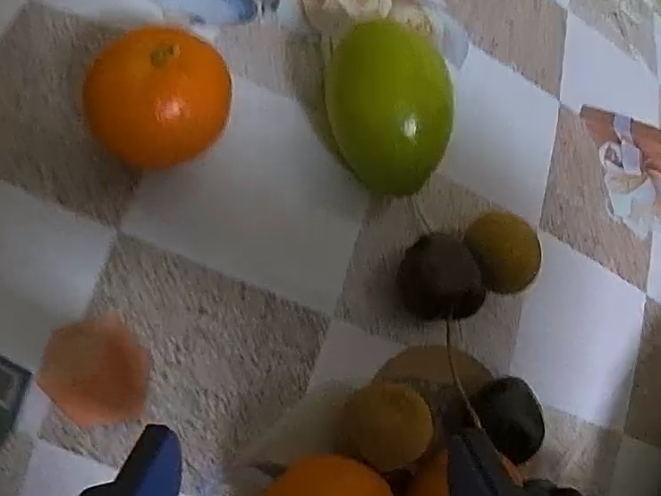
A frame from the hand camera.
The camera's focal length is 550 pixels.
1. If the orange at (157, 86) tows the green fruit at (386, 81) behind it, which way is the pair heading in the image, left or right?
left
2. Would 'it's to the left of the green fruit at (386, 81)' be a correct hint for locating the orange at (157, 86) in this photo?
yes
